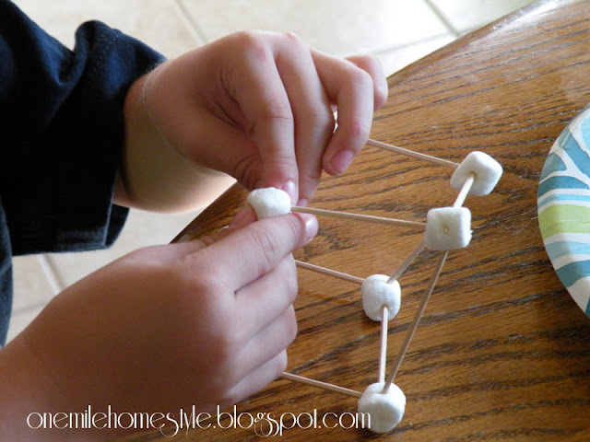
I'd like the distance from the camera to the wooden toothpick at (415, 319).
The camera is 31.1 cm from the wooden toothpick at (415, 319).
Say the depth of the white marshmallow at (383, 406).
Depth: 30.1 cm.
Where along the depth axis is the spot at pixel (421, 183), counting from the camera?
About 37.4 cm.
How far back from the lens is the spot at pixel (130, 90)?
Estimated at 41.1 cm.
Depth-wise, the spot at pixel (11, 366) or the spot at pixel (122, 133): which comes first?
It looks like the spot at pixel (11, 366) is nearer.
Roughly how far is the white marshmallow at (383, 406) from the spot at pixel (11, 366) in the actual scene?
It comes to 11.2 cm.
